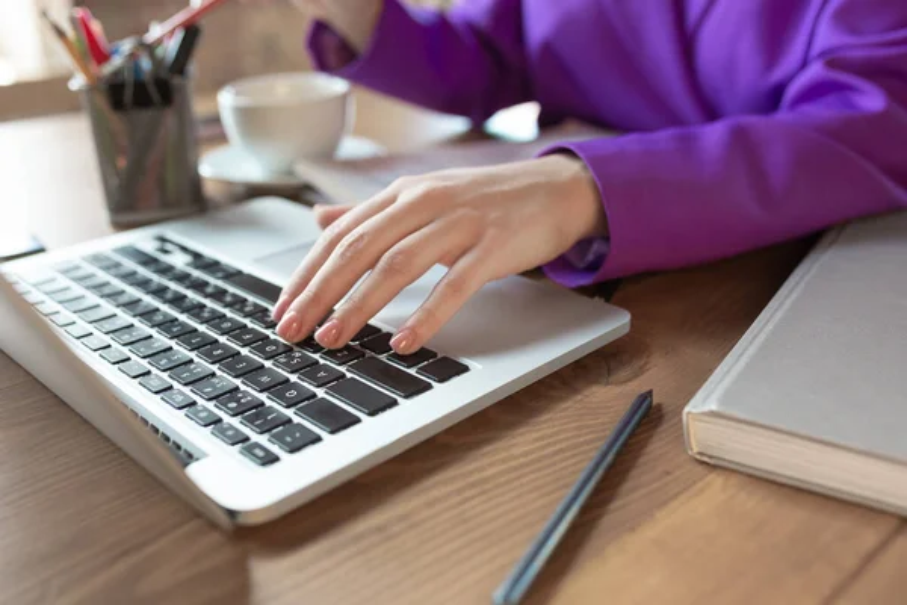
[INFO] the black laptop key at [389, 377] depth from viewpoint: 67.3 centimetres.
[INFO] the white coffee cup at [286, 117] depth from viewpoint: 96.0 centimetres.
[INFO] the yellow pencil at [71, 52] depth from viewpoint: 90.0 centimetres.
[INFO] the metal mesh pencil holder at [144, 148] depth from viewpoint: 91.6 centimetres.
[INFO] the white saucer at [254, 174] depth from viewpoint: 98.2 centimetres.
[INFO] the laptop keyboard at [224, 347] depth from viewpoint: 70.3 centimetres.
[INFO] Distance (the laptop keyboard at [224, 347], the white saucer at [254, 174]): 30.4 centimetres.
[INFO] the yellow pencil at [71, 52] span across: 0.8 centimetres.
